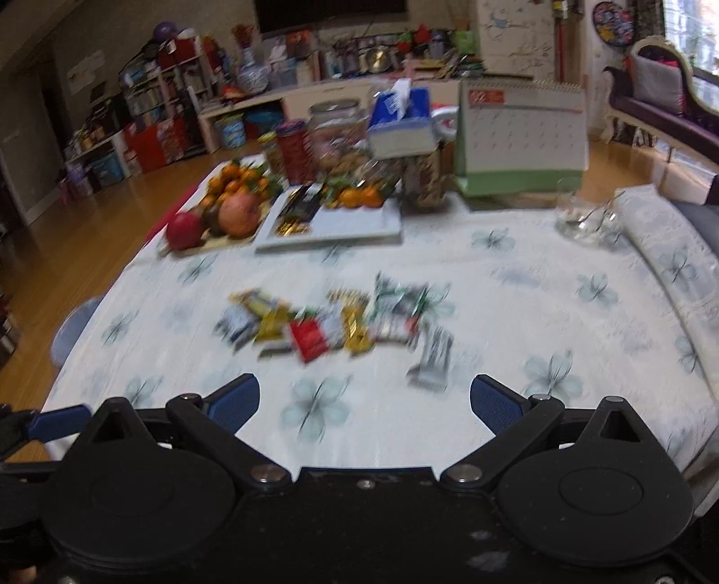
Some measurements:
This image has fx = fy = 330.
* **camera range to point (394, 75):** 210 cm
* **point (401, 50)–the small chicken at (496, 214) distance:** Not in view
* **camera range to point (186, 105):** 226 cm
